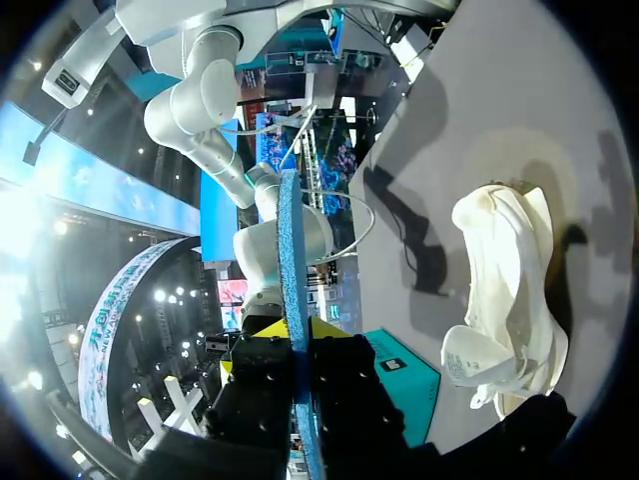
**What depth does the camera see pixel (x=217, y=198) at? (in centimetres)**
215.6 cm

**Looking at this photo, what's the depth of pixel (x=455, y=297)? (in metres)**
0.302 m

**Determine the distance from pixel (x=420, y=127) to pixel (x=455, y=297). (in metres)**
0.333 m

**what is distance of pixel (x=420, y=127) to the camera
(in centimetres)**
34.4 cm

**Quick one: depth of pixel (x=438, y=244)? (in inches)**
13.9 in

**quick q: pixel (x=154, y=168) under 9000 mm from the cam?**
yep

